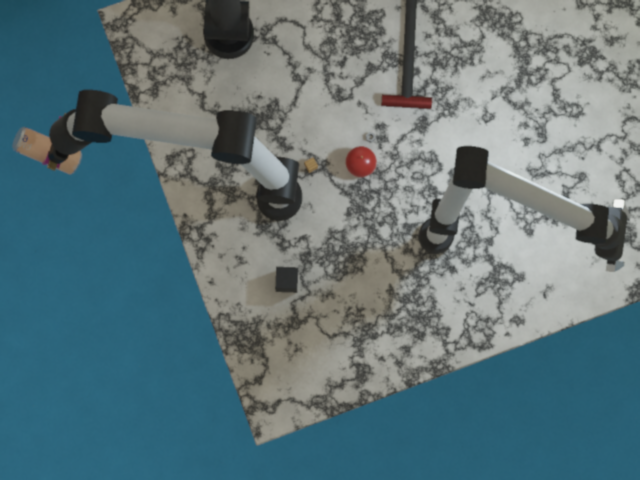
What's the depth to the can @ (41,149)?
Options: 2.92 m | 5.82 m
2.92 m
Given 5 m, is the cube @ (286,279) nearer the camera than that?
Options: Yes | No
Yes
I'm trying to tell which is farther from the camera, the hammer @ (408,67) or the surface at (113,108).
Options: the surface at (113,108) | the hammer @ (408,67)
the hammer @ (408,67)
I'd like the distance from the camera to the surface at (255,379).
Options: 3.04 m | 0.67 m | 1.42 m
3.04 m
depth from camera for the surface at (260,206)
Options: 2.01 m | 4.73 m | 3.08 m
3.08 m
In this picture, how far from the camera is the surface at (131,3)?
Options: 4.92 m | 3.21 m | 7.56 m | 2.09 m
3.21 m
What's the z-distance of the surface at (405,78) from the camera?
Options: 5.04 m | 3.16 m | 1.98 m | 8.03 m
3.16 m
